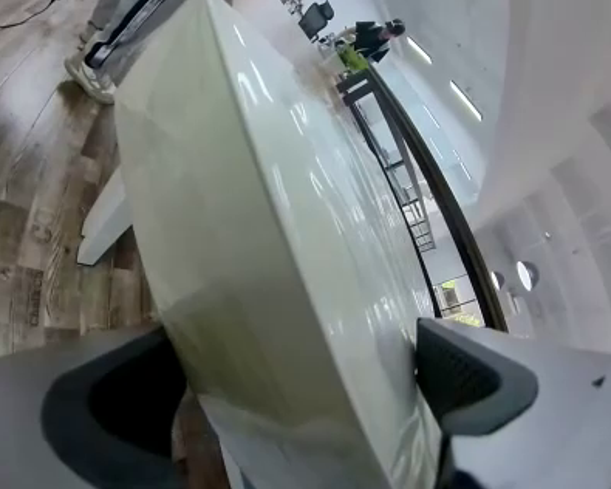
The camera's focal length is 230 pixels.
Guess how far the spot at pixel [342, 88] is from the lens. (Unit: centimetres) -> 125.2 centimetres
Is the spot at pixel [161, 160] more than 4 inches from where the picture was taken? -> no
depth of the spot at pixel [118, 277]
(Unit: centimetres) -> 65.0 centimetres
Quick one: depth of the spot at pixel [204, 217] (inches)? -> 2.4 inches
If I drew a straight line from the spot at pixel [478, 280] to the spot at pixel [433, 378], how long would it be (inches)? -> 32.9 inches
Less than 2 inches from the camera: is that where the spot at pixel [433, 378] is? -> no
